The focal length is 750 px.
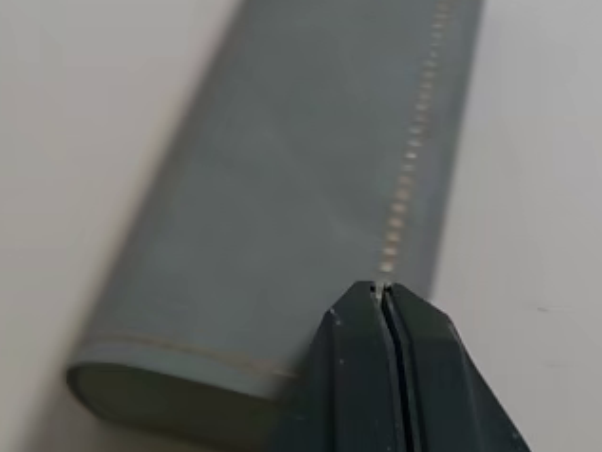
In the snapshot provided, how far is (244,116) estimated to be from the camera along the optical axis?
0.472 feet

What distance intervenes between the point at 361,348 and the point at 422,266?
35 mm

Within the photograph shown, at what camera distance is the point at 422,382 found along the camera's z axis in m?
0.092

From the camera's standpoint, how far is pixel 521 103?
0.201 m

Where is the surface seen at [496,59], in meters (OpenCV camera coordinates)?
(0.055, -0.046, 0.212)

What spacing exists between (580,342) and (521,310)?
0.014 metres

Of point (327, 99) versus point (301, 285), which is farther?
point (327, 99)

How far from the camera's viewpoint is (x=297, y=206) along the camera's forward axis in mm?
131

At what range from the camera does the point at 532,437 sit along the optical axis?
0.143 m

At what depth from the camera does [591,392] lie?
5.90 inches

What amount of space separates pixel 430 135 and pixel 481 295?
0.129 ft

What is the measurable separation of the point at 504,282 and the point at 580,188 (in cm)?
3.7

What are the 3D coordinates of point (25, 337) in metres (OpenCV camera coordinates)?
(-0.055, 0.022, 0.150)

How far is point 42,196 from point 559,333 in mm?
119

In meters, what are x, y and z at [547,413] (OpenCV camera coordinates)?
(0.049, 0.037, 0.146)

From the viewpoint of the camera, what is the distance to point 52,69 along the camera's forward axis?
0.652 feet

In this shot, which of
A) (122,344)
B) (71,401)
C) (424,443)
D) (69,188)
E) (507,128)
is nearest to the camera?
(424,443)

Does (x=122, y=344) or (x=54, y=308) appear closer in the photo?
(x=122, y=344)

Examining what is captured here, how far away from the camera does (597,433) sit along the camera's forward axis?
0.144 metres

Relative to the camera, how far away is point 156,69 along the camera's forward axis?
0.199m

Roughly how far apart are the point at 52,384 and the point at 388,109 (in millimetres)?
85

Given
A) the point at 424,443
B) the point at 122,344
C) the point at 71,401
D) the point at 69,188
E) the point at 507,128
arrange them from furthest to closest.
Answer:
the point at 507,128
the point at 69,188
the point at 71,401
the point at 122,344
the point at 424,443

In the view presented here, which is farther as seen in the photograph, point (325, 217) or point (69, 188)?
point (69, 188)
